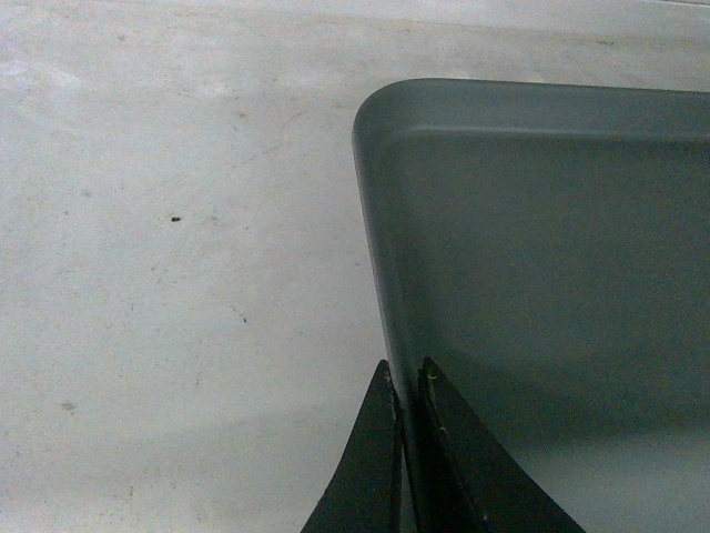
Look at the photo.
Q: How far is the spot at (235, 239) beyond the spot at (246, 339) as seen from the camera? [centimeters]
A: 2 centimetres
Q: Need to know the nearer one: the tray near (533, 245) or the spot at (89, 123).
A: the tray near (533, 245)
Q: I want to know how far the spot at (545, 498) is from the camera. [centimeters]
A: 6 centimetres
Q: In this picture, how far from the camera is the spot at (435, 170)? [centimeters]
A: 15 centimetres
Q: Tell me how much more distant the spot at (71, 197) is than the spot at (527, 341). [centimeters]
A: 3 centimetres
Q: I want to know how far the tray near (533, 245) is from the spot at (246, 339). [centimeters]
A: 9 centimetres
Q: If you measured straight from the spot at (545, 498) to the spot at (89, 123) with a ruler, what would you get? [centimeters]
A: 18 centimetres
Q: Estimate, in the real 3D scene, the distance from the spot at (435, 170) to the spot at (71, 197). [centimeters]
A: 12 centimetres
